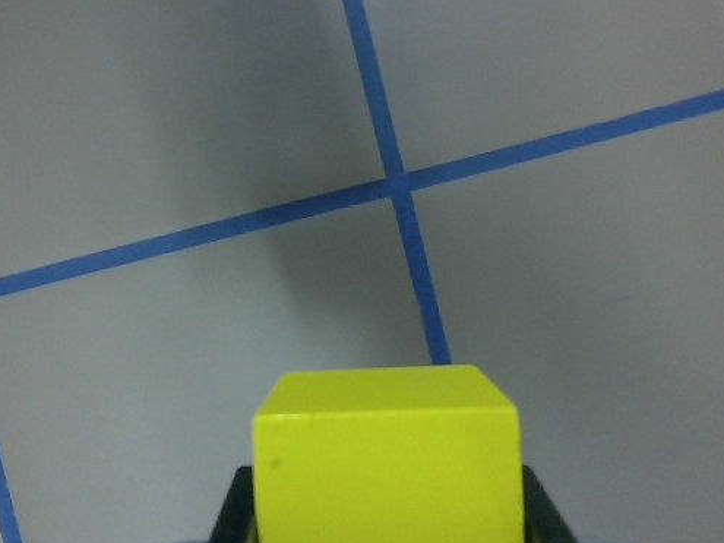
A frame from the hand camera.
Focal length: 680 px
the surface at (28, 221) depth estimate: 342 mm
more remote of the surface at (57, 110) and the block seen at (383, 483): the surface at (57, 110)
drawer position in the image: not in view
